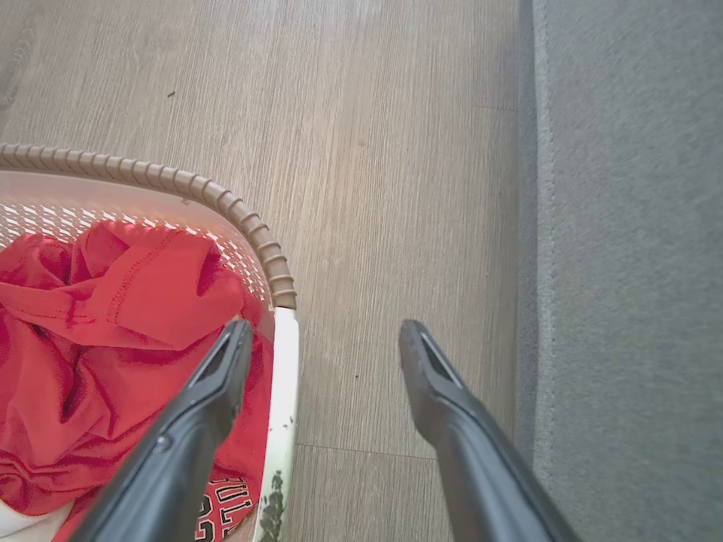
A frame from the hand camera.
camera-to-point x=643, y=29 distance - 154 mm.
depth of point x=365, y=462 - 285 mm.
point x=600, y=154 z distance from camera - 175 mm.
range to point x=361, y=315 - 307 mm.
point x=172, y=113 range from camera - 332 mm.
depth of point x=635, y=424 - 143 mm.
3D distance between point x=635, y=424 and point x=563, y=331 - 54 mm.
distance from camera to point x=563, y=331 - 191 mm.
